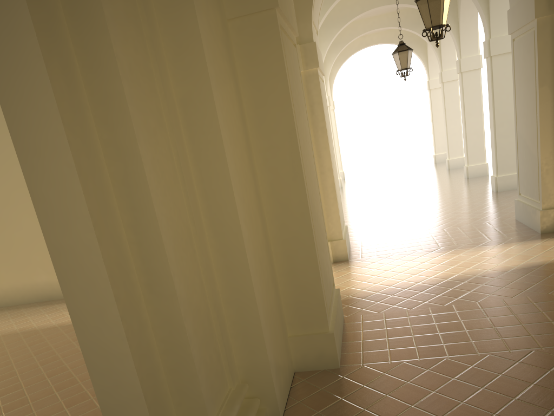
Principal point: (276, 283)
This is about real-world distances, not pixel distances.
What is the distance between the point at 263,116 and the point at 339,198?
5514mm

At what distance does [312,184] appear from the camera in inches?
209

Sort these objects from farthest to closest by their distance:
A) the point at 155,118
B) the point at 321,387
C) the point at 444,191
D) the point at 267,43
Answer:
the point at 444,191 > the point at 321,387 > the point at 267,43 > the point at 155,118

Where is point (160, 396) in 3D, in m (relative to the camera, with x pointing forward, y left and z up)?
(3.41, 0.84, -0.81)

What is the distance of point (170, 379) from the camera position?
353 cm

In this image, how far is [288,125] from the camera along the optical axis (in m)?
4.52

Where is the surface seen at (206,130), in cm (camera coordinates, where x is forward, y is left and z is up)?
(368, 55, 118)

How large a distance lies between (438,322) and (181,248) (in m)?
3.63

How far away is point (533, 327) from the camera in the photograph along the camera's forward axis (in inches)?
206

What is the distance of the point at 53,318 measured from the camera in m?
9.34

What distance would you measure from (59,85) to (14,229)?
29.4ft

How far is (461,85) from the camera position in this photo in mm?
16248

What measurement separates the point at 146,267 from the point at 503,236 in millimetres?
7719

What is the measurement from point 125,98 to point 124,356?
1637 millimetres

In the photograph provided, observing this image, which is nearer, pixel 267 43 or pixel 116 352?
pixel 116 352

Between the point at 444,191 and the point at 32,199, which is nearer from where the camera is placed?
the point at 32,199

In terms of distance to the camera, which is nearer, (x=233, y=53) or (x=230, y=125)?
(x=230, y=125)

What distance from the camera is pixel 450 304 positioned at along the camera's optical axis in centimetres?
628

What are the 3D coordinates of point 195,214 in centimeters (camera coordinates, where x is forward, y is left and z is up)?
(374, 64, 54)

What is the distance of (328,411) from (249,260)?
1.60 metres

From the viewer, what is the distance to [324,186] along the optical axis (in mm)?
9065

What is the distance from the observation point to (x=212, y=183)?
3.80m

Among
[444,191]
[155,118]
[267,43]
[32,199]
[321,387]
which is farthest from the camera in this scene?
[444,191]
